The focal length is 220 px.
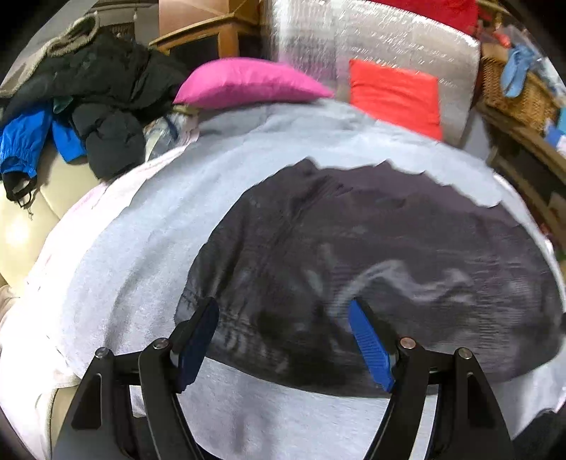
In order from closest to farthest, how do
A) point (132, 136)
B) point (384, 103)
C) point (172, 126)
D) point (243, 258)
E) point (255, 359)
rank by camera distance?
point (255, 359), point (243, 258), point (132, 136), point (172, 126), point (384, 103)

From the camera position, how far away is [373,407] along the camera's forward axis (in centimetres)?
13.4

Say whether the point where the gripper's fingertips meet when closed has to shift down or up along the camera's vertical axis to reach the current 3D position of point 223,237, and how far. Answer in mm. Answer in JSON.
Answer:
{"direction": "up", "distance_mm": 38}

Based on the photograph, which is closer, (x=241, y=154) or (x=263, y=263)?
(x=263, y=263)

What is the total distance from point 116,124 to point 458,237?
65.4 centimetres

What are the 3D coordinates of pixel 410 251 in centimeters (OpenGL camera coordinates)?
(11.6, -1.0, -16.9)

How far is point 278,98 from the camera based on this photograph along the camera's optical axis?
0.482 metres

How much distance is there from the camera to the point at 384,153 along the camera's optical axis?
43.9 cm

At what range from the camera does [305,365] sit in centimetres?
12.3

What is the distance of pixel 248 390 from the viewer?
5.99 inches

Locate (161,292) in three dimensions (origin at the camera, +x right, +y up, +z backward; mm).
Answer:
(-134, -58, -212)

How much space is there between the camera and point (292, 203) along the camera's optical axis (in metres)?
0.223

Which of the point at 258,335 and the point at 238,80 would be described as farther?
the point at 238,80

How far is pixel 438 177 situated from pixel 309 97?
37.9 centimetres

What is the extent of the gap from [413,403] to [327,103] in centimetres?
68.1

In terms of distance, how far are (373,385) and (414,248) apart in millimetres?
123

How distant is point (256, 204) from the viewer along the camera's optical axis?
0.691ft

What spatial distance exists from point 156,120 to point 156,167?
0.176 metres

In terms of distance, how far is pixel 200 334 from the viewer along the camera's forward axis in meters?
0.081

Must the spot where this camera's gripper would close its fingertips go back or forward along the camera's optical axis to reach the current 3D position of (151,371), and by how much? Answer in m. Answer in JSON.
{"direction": "back", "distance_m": 0.078}

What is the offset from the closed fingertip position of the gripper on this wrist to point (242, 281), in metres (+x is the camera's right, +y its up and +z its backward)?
(-0.028, 0.005, -0.025)

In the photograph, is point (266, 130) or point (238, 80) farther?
point (266, 130)

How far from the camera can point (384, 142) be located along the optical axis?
49.5 centimetres

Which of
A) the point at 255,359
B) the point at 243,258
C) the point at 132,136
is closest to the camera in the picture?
the point at 255,359

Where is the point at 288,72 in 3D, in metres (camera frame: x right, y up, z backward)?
(0.019, 0.445, -0.444)

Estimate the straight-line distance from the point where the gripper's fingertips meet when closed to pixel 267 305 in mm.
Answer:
20

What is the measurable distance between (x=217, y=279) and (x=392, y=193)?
0.753ft
